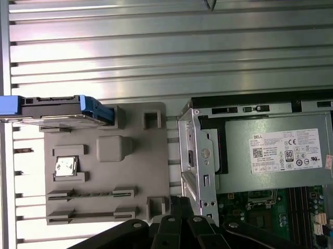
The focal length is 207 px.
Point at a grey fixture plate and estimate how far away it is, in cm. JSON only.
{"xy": [104, 156], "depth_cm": 22.7}
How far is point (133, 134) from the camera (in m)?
0.367
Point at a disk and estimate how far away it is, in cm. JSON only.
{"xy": [51, 111], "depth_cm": 21.9}
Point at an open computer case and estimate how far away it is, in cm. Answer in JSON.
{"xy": [201, 156], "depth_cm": 20.2}
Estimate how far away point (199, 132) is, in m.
0.203
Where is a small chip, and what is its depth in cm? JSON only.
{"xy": [66, 167], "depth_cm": 35.1}
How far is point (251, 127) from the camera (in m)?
0.219
